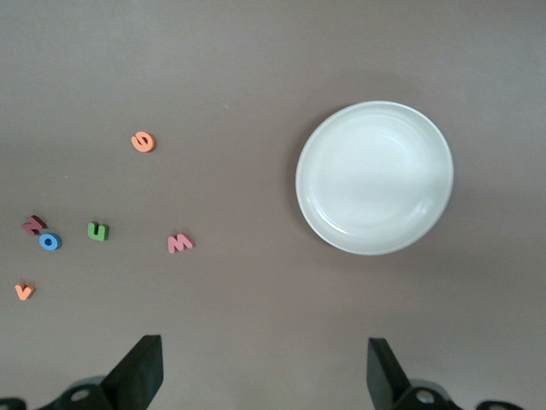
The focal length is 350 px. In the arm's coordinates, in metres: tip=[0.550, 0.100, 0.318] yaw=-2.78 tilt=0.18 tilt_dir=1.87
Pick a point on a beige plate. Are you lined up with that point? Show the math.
Beige plate: at (374, 176)
Where the gripper would land: (283, 192)
Error right in the picture ≈ 0.121 m
Error up in the picture ≈ 0.021 m
Picture right, in the arm's axes = (cos(yaw), sin(yaw)) = (cos(-2.78), sin(-2.78)) = (-0.935, -0.354)
Picture up, in the arm's axes = (-sin(yaw), cos(yaw)) = (0.354, -0.935)
Move = error right × picture right + error up × picture up = 0.121 × (-0.935, -0.354) + 0.021 × (0.354, -0.935) = (-0.106, -0.062) m
New position = tip + move = (0.550, 0.100) + (-0.106, -0.062) = (0.444, 0.038) m
Length of the move = √((-0.106)² + (-0.062)²) = 0.123 m
Lined up (within 0.02 m)? 0.123 ≥ 0.02, so no
